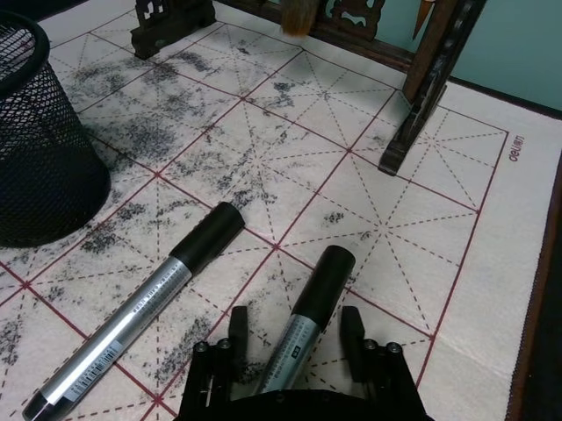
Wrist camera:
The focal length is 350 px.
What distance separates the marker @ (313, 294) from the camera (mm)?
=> 176 millimetres
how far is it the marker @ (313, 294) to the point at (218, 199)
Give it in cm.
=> 9.3 centimetres
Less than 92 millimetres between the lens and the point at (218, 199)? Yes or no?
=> No
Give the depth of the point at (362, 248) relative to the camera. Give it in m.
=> 0.210 metres
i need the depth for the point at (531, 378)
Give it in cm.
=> 16.9 centimetres
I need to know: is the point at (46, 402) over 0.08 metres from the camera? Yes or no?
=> Yes
